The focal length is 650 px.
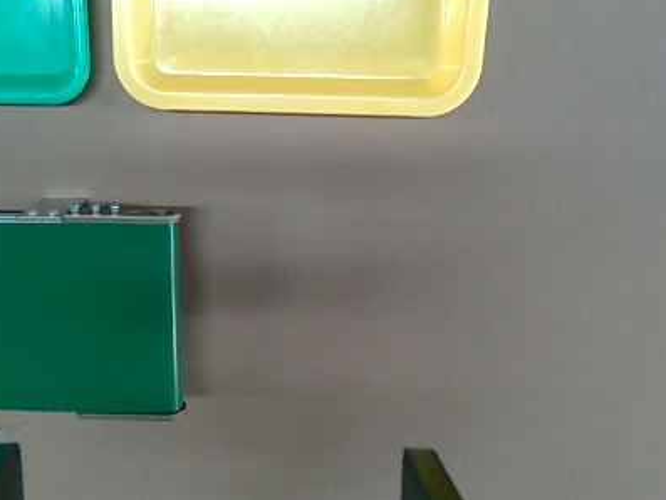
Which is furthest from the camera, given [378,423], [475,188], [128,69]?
[378,423]

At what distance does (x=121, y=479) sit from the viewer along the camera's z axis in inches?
22.83

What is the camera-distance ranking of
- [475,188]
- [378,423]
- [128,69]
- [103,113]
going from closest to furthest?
[128,69], [103,113], [475,188], [378,423]

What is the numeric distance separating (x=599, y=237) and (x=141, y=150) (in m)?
0.37

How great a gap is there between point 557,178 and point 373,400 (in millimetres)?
239

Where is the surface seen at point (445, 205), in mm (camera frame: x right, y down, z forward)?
(88, -36, 530)

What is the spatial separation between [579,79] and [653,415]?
30.1cm

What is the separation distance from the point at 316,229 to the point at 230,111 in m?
0.12

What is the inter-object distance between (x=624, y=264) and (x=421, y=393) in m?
0.20

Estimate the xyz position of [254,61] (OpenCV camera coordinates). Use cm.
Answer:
(-6.0, -14.3, 48.5)

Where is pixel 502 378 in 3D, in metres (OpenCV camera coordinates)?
(0.143, 0.110, 0.578)

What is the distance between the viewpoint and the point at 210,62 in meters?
0.48

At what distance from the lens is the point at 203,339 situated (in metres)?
0.55

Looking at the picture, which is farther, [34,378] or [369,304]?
[369,304]

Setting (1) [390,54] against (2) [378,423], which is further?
(2) [378,423]

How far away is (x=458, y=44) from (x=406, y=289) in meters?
0.20

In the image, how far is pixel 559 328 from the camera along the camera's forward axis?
0.57 metres

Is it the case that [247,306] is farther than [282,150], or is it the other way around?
[247,306]

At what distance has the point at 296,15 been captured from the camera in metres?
0.48

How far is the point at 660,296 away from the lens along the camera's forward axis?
567 mm

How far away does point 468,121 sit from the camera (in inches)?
20.15

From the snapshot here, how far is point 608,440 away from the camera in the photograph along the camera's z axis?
1.981 feet

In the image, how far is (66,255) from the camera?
0.45m
